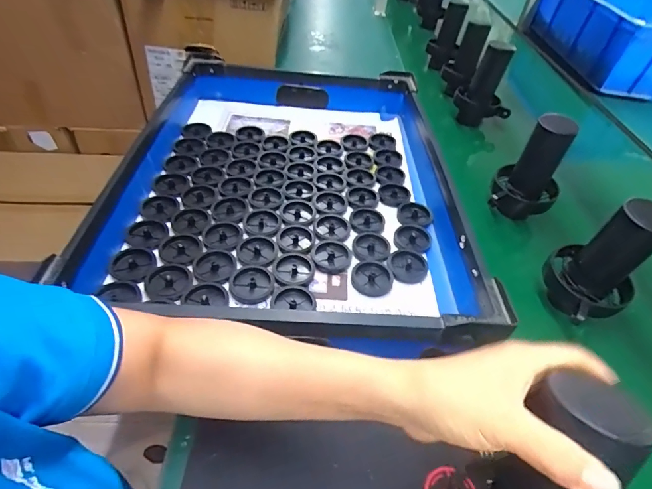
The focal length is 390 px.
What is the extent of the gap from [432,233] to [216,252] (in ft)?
0.992

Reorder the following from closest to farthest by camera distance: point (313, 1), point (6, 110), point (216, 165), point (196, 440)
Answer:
point (196, 440) → point (216, 165) → point (6, 110) → point (313, 1)

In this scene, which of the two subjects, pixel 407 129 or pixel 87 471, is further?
pixel 407 129

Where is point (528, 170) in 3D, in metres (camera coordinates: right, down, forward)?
(0.306, -0.112, 0.586)

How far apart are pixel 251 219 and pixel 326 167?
18.3cm

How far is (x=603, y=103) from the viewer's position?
3.141ft

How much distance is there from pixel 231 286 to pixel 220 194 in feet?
0.552

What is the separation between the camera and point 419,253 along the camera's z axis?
53.2cm

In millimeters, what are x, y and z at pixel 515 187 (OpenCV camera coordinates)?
(299, -90, 612)

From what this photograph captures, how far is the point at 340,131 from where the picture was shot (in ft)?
2.460

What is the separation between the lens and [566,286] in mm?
476

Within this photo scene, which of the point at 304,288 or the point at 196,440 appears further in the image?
the point at 304,288

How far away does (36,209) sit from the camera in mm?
905

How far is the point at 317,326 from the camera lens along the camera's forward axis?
1.180ft

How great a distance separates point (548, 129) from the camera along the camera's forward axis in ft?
1.748

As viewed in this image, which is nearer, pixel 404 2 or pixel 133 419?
pixel 133 419

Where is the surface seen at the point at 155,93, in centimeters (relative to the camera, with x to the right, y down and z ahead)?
(-40.9, -36.2, 93.5)

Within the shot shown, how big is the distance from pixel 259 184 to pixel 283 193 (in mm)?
42

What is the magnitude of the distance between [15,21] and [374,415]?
2.886 ft

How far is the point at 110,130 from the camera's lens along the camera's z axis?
3.239ft

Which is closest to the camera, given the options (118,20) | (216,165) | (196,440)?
(196,440)

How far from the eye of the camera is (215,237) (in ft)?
1.687

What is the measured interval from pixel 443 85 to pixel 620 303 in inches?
28.01
